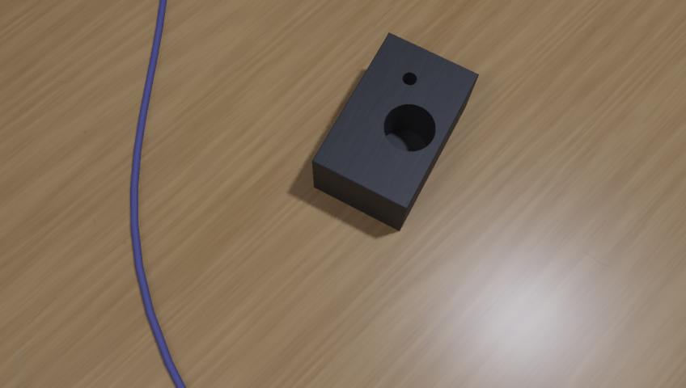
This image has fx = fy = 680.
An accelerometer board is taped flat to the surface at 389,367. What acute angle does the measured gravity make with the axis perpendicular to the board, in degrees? 0°
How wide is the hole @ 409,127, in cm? 2.9 centimeters
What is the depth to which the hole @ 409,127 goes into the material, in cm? 3.5 centimeters
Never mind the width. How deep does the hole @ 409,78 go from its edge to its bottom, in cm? 1.2 centimeters
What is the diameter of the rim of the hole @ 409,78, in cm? 0.8 centimeters
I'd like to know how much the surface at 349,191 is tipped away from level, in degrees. 90°
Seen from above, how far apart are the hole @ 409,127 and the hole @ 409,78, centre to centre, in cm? 3.1 centimeters
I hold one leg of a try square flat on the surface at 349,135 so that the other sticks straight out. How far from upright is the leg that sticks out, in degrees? 0°
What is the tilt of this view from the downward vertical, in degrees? 19°
